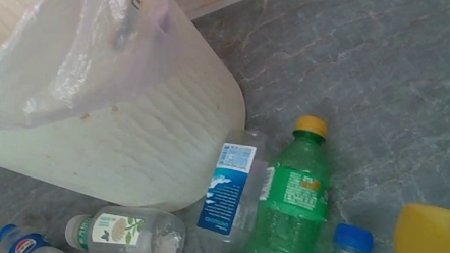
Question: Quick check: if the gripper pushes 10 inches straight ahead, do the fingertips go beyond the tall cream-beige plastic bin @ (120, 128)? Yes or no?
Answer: Yes

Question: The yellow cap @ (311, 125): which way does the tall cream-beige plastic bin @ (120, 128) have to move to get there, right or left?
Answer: right

